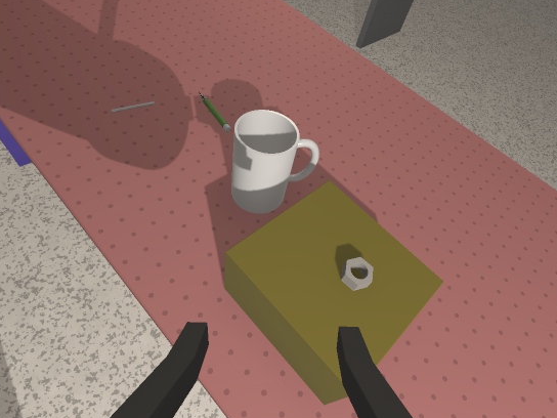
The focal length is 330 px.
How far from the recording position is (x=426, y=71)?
2.04 meters

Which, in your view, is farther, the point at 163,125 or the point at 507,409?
the point at 163,125

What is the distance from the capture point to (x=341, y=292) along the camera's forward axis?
0.30 metres

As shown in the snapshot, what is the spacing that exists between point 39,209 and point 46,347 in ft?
1.52

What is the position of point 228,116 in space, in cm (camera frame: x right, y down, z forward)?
(-8.0, -15.0, 55.0)

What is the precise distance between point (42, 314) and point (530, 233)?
3.845 ft

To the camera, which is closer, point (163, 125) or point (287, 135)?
point (287, 135)

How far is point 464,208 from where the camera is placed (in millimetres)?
512

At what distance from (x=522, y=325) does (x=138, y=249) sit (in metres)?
0.49

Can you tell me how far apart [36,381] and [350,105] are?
1005 mm

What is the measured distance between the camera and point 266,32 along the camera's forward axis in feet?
2.35

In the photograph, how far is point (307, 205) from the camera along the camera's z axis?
35.4 cm

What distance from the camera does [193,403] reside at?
87.9 centimetres

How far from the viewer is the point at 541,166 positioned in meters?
1.68

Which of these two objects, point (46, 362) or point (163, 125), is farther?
point (46, 362)

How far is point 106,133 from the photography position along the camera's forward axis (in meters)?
0.49

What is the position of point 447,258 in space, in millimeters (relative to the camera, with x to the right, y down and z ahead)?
(236, 69, 453)
